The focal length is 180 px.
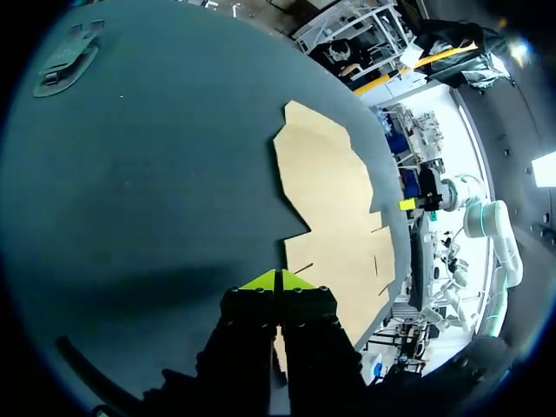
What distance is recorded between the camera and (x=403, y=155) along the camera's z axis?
355.9 centimetres

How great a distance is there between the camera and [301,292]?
85mm

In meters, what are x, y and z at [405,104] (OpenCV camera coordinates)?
(3.192, -2.520, 3.336)

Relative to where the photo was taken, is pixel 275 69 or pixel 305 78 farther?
pixel 305 78

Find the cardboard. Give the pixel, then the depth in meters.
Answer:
(334,209), 0.247 meters

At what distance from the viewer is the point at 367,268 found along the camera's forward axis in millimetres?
288

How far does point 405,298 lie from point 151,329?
5.638 ft

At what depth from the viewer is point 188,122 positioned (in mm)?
135

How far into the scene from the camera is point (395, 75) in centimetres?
68.9

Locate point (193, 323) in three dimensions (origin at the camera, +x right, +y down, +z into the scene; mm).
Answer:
(-63, 88, 103)

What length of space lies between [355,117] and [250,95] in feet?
1.20

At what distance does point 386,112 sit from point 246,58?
4.66 meters

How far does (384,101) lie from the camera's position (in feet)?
11.17

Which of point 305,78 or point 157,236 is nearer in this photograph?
point 157,236

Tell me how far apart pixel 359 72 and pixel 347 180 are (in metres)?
3.58

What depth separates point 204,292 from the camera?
11.6cm

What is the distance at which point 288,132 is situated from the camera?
0.22 m

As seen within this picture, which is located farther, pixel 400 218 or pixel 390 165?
pixel 390 165
